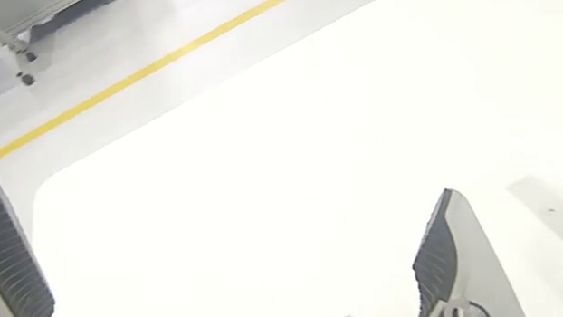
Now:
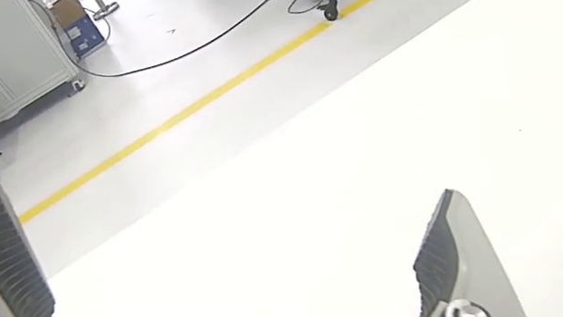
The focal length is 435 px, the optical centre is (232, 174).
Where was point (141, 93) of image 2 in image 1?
[182, 4]
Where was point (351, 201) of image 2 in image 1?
[428, 85]
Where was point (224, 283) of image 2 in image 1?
[287, 156]
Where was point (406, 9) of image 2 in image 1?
out of view
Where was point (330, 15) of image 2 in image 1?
out of view
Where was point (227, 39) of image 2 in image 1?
out of view
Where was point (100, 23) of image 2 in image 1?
out of view
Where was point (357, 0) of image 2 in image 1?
out of view
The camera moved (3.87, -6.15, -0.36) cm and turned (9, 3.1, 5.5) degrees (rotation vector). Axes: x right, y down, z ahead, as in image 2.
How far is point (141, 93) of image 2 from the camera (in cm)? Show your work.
Match in image 1: (182, 4)
Lens distortion: small
Without the rotation = (182, 4) rotated by (-9, -3.1, -5.5) degrees = (149, 84)
Shift in y = 84 - 93 = -9 px, too small to triangulate
Estimated depth ≈ 265.4 cm
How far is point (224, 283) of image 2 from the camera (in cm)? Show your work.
Match in image 1: (287, 156)
Lens distortion: small
Without the rotation = (287, 156) rotated by (-9, -3.1, -5.5) degrees = (265, 220)
Shift in y = 220 - 283 = -63 px
Pixels from centre = 220 - 174 = 46 px
Depth = (focal length × move down - pixels from centre × move ahead) / shift = (435 × (-6.15) - 46 × (-0.36)) / (-63) = (-2675.25 - (-16.56)) / (-63) = -2658.69 / (-63) = 42.2 cm
